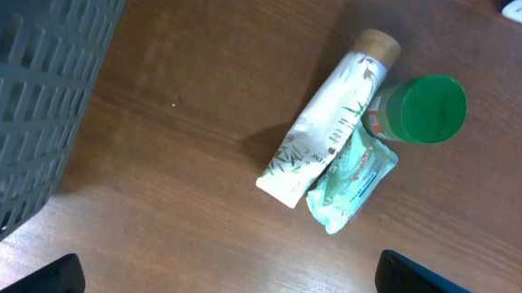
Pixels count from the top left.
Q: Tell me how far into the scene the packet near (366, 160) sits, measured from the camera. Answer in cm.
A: 32.4 centimeters
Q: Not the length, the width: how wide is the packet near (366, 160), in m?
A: 0.059 meters
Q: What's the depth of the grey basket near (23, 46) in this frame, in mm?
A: 176 millimeters
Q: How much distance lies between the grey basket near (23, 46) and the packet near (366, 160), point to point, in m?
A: 0.317 meters
